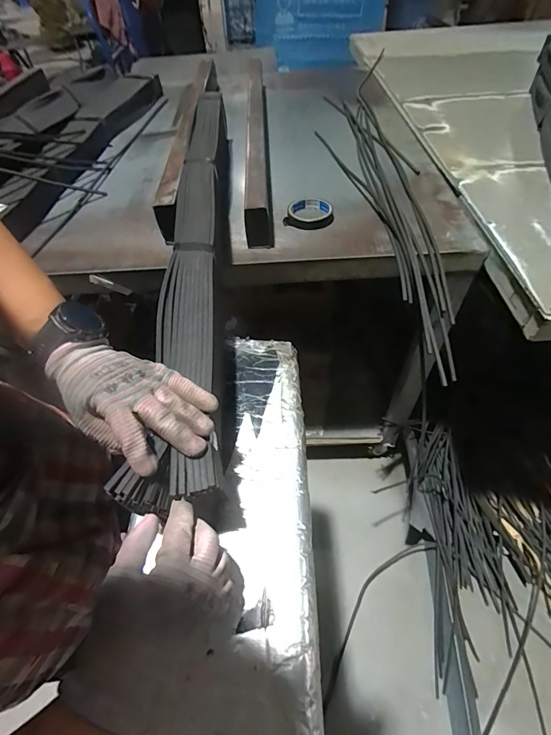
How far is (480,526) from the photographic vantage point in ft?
3.554

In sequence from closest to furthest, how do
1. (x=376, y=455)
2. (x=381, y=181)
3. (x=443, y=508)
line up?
1. (x=381, y=181)
2. (x=443, y=508)
3. (x=376, y=455)

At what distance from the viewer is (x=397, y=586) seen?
40.42 inches

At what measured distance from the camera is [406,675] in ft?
2.931

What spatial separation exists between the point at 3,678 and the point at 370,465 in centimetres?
104.5

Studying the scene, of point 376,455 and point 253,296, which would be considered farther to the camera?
point 253,296

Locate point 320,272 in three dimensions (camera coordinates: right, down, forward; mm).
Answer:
(82, -173, 669)

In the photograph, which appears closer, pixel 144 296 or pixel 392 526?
pixel 392 526

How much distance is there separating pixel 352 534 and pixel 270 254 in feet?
2.909

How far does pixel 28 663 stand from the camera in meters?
0.454

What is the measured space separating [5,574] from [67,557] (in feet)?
0.290

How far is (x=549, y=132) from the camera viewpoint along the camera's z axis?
0.914 m

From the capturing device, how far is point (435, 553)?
3.464 feet

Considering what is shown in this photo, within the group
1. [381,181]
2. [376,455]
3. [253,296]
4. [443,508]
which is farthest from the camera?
[253,296]

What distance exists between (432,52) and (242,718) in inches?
74.46

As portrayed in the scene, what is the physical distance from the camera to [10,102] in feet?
3.731

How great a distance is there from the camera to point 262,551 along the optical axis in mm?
377

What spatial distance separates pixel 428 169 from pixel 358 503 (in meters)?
0.954

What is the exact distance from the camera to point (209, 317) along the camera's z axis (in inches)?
16.77

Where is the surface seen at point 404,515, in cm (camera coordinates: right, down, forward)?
(40.3, 46.1, 114.4)

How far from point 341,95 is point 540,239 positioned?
2.492ft

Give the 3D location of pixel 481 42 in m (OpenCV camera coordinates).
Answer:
(0.764, -1.207, 1.360)

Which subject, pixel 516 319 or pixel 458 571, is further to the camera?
pixel 458 571
